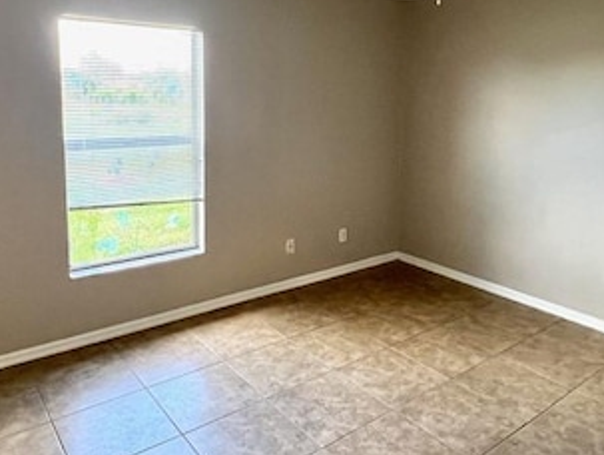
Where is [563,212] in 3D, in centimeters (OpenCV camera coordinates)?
(194, -14, 369)

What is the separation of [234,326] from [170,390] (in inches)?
31.6

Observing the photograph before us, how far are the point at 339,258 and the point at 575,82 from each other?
2373 mm

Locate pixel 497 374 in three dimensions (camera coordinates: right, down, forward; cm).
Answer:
(116, 83, 308)

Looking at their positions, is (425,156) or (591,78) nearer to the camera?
(591,78)

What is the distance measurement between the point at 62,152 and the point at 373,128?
263cm

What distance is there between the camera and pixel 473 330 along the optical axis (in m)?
3.61

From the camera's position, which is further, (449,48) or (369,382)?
(449,48)

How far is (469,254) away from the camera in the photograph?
4.39 meters

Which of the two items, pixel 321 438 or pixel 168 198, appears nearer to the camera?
pixel 321 438

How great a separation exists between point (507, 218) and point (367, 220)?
123 cm

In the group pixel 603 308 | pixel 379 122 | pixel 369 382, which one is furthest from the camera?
pixel 379 122

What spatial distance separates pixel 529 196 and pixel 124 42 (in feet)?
10.4

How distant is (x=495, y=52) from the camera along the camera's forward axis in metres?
3.82

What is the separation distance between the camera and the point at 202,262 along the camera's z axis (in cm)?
372

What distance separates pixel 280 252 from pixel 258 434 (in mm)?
1780

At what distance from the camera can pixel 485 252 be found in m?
4.26

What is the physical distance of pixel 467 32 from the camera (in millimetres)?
3978

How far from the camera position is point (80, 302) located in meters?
3.27

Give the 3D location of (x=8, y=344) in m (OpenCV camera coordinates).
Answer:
(-1.71, 0.64, 3.07)

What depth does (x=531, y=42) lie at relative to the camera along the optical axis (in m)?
3.58

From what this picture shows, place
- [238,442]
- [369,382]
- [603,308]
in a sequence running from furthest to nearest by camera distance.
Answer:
[603,308] > [369,382] > [238,442]

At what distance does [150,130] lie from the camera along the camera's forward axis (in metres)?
3.30
